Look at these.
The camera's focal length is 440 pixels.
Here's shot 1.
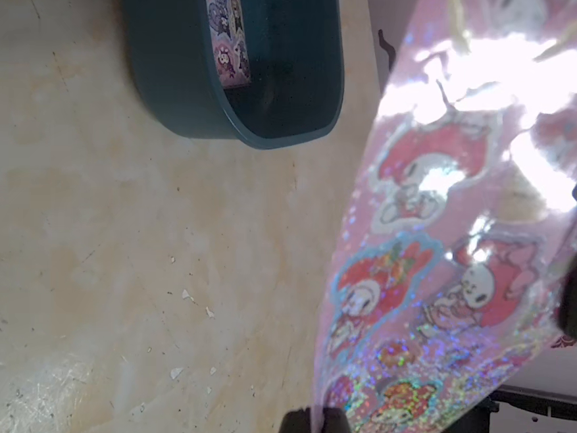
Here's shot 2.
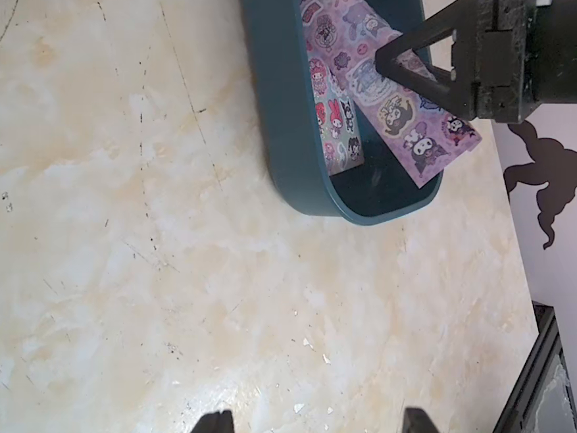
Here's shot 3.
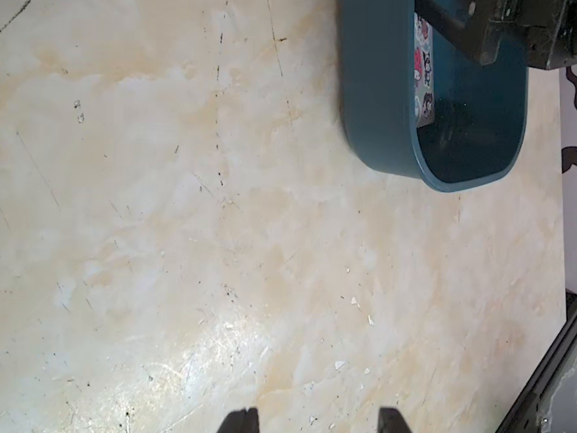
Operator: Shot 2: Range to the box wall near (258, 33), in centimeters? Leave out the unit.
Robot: 29.8
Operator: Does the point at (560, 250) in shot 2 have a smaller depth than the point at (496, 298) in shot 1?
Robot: no
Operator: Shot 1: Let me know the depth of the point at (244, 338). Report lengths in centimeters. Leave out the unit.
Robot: 33.9
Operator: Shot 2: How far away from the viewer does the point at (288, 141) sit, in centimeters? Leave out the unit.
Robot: 29.4
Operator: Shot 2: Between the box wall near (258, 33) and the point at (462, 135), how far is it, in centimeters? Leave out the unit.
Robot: 15.2
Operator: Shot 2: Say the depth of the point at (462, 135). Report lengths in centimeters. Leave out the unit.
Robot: 28.6
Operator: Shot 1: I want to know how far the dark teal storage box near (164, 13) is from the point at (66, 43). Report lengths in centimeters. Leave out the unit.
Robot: 4.7
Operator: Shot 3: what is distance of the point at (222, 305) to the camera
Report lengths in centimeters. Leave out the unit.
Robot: 25.0
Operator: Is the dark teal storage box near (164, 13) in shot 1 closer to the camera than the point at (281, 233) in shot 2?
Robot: yes
